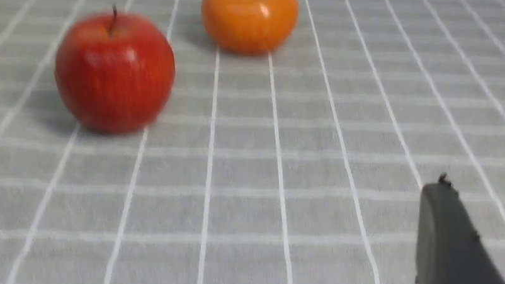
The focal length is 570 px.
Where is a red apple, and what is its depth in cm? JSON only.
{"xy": [115, 62], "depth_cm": 37.3}
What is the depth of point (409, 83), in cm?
50.6
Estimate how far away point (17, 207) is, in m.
0.34
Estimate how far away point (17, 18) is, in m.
0.56
